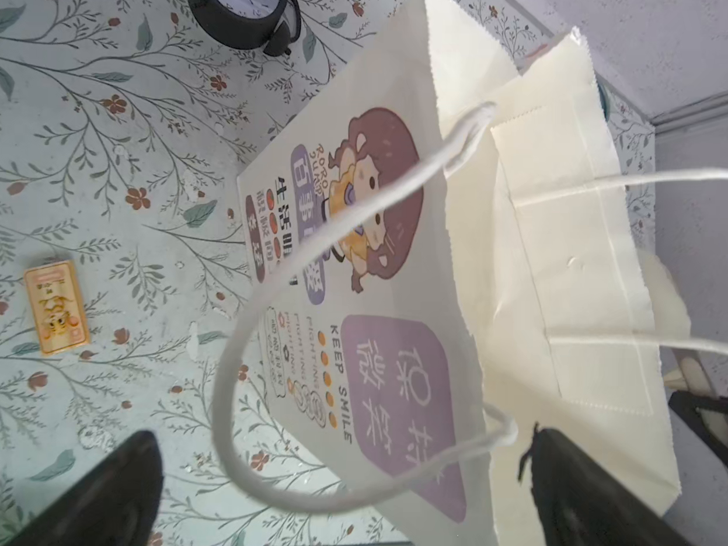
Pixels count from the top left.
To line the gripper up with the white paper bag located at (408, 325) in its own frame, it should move 3 cm right and 2 cm down.
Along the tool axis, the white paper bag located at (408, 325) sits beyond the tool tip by 7 cm.
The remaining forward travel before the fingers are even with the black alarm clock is 35 cm.
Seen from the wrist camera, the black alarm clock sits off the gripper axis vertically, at 10 cm up.
